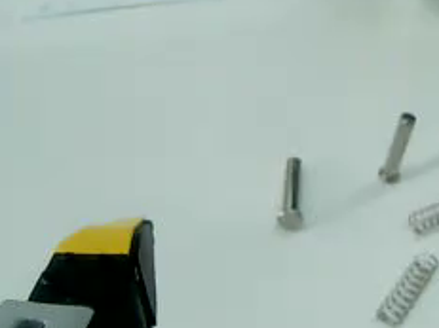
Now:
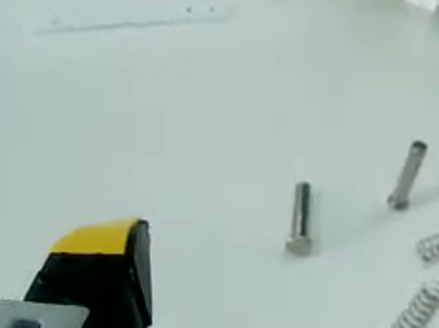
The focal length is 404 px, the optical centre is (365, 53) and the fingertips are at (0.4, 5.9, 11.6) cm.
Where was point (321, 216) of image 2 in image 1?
[312, 190]
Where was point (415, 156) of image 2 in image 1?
[404, 128]
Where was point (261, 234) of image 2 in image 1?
[252, 210]
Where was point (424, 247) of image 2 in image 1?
[416, 220]
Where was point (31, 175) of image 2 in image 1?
[26, 164]
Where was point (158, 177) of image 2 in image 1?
[151, 159]
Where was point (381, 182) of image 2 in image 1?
[371, 157]
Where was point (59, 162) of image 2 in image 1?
[54, 149]
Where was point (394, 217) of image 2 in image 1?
[385, 189]
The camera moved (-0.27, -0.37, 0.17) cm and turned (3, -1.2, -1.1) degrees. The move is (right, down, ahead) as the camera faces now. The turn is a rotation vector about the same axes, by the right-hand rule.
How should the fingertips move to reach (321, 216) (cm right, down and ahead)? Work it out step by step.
Match in image 1: (312, 190)
Lens distortion: too large to triangulate
Depth ~ 26.5 cm
Right of the camera ~ -3.1 cm
Down from the camera ~ 11.4 cm
From the fingertips = (right, down, depth) - fingertips = (-3.1, 11.4, 26.5) - (0.4, 5.9, 11.6) = (-3.5, 5.5, 14.9) cm
Would the fingertips close on that exact spot? no
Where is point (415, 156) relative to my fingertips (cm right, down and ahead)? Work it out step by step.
Match in image 1: (404, 128)
Lens distortion: small
Corrected for the turn = (404, 128) rotated by (-3, 1.2, 1.1) degrees = (411, 151)
Parallax in y = 151 - 156 = -5 px, too small to triangulate
Depth ~ 26.9 cm
Right of the camera ~ 3.4 cm
Down from the camera ~ 7.1 cm
From the fingertips = (right, down, depth) - fingertips = (3.4, 7.1, 26.9) - (0.4, 5.9, 11.6) = (3.0, 1.2, 15.3) cm
Would the fingertips close on that exact spot? no
